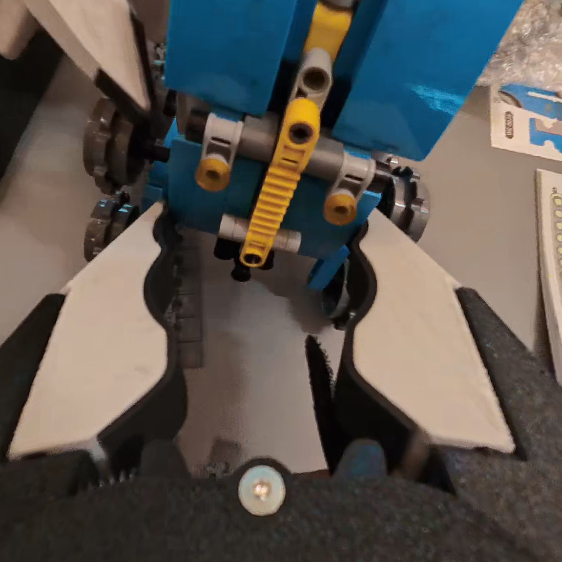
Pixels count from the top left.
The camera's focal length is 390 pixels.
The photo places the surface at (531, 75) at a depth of 22.6 cm.
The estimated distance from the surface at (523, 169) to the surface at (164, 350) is 26.3 cm.
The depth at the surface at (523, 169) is 25.1 cm.
